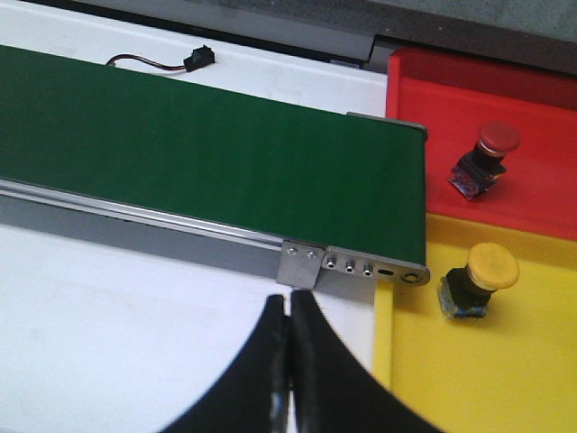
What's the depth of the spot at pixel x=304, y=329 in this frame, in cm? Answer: 9.2 cm
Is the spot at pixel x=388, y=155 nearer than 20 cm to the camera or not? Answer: no
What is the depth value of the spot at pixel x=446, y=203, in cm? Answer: 45.6 cm
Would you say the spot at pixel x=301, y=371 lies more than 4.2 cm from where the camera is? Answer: yes
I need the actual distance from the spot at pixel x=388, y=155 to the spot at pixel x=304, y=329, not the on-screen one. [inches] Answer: 12.7 in
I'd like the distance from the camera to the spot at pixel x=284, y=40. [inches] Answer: 22.8 in
